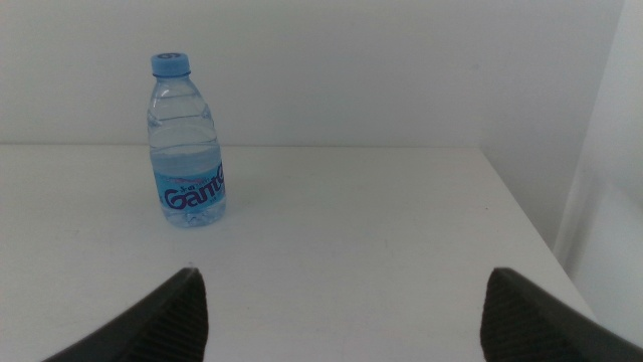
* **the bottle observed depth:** 418 millimeters
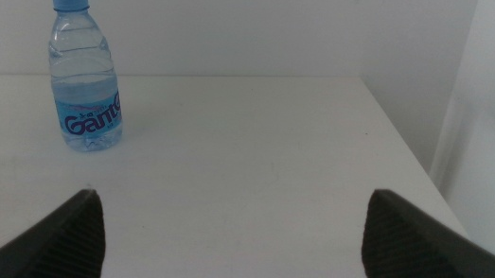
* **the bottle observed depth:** 421 millimeters
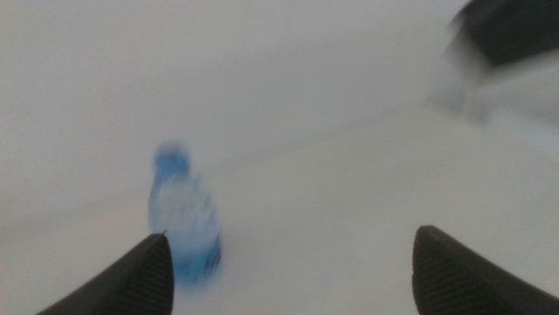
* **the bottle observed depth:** 364 millimeters
